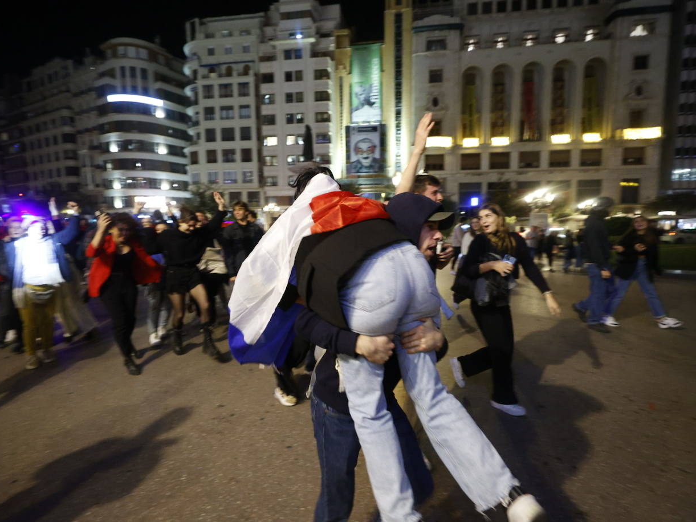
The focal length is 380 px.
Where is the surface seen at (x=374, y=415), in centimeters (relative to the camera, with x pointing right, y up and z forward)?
(10, -59, 146)

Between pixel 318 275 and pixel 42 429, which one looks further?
pixel 42 429

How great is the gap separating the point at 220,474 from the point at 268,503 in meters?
0.49

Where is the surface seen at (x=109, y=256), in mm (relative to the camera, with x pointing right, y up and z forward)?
(-2783, 55, 4548)

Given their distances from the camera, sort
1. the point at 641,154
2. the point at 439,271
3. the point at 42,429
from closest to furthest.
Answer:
the point at 42,429, the point at 439,271, the point at 641,154

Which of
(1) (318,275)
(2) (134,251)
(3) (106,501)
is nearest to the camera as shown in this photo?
(1) (318,275)

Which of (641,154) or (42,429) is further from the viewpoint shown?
(641,154)

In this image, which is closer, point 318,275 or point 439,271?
point 318,275

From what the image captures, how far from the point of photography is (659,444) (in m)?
2.83

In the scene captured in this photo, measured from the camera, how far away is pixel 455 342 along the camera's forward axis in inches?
214

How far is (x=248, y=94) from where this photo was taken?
54.4 meters

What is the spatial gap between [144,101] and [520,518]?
69.0 metres

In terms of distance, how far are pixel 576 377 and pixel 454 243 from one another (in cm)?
765

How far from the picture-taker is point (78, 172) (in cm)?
6416

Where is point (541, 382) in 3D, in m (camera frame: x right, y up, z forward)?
(2.05, -1.28, 3.97)

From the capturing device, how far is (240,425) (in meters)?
3.28

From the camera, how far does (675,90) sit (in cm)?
5027

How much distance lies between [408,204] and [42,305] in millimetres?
5388

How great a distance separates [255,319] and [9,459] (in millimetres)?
2819

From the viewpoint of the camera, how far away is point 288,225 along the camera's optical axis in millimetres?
1569

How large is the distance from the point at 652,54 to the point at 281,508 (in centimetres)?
5818

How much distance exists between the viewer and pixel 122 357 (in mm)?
5143

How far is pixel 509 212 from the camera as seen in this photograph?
3692 centimetres
